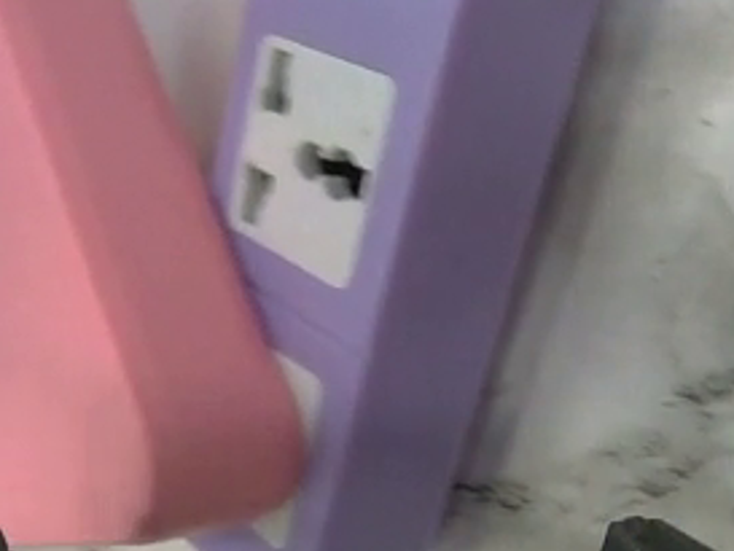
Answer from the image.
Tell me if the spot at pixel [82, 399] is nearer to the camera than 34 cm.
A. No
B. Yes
B.
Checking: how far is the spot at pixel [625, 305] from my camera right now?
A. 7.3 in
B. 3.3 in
A.
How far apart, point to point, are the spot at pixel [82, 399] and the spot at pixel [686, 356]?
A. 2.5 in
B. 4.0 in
B.
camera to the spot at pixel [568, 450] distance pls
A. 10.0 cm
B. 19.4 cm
B.
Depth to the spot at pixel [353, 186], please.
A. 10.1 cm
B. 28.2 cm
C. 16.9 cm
C.
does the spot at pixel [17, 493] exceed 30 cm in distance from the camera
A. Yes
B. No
B.
